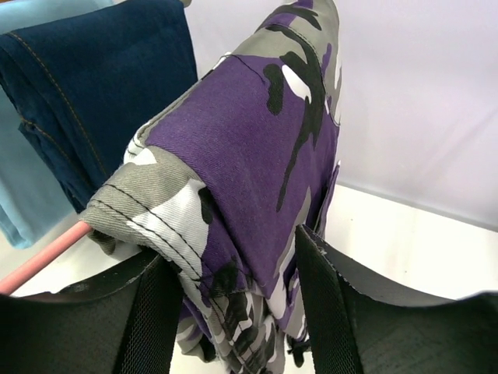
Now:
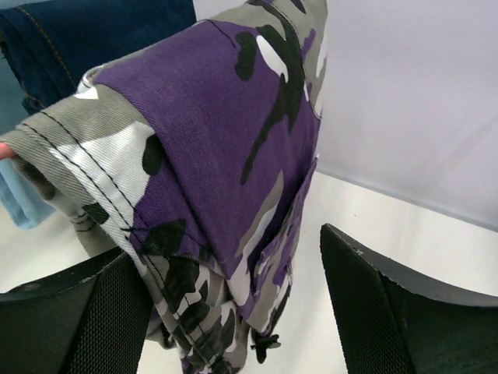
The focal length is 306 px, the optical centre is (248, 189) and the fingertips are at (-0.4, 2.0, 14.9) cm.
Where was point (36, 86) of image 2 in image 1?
[31, 110]
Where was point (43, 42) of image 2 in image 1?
[36, 66]
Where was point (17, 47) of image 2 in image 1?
[10, 72]
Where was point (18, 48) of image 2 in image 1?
[11, 73]
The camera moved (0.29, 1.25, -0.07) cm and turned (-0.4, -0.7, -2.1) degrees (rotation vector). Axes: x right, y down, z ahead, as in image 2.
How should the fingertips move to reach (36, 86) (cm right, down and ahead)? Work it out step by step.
Match in image 1: (31, 110)
Lens distortion: small
Corrected for the turn = (31, 110) rotated by (0.4, 0.7, 2.1) degrees = (39, 101)
Shift in y = 101 − 86 = 15 px
Pixels from centre = 101 − 189 = -88 px
Depth = (focal length × move down − pixels from centre × move ahead) / shift = (306 × 1.25 − (-88) × (-0.07)) / 15 = (382.5 − 6.16) / 15 = 376.34 / 15 = 25.1 cm
Right of the camera ≈ -17.7 cm
Down from the camera ≈ -8.6 cm
Offset = (right, down, depth) − fingertips = (-17.7, -8.6, 25.1) − (-0.4, 2.0, 14.9) = (-17.3, -10.6, 10.2) cm
Is that point where the fingertips would close? no
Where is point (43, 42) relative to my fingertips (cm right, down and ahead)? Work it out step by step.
Match in image 1: (36, 66)
Lens distortion: small
Corrected for the turn = (36, 66) rotated by (0.4, 0.7, 2.1) degrees = (46, 57)
Shift in y = 57 − 42 = 15 px
Pixels from centre = 57 − 189 = -132 px
Depth = (focal length × move down − pixels from centre × move ahead) / shift = (306 × 1.25 − (-132) × (-0.07)) / 15 = (382.5 − 9.24) / 15 = 373.26 / 15 = 24.9 cm
Right of the camera ≈ -17.0 cm
Down from the camera ≈ -12.2 cm
Offset = (right, down, depth) − fingertips = (-17.0, -12.2, 24.9) − (-0.4, 2.0, 14.9) = (-16.6, -14.2, 10.0) cm
Is that point where the fingertips would close? no
